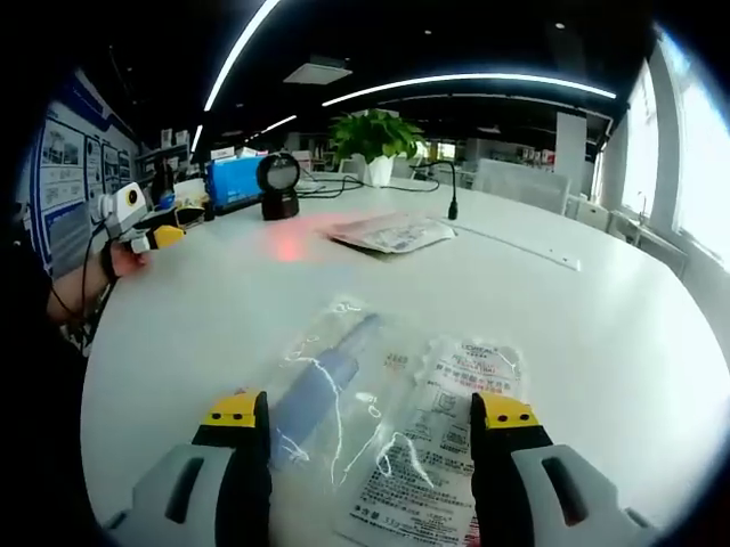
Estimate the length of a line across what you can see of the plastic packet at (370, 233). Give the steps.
Actual span ≈ 19.7 cm
Endpoints: (325, 233), (454, 233)
Span in the image = 454 - 325 = 129 px
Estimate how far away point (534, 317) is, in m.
0.188
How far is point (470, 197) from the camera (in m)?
0.738
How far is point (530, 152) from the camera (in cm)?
406.9
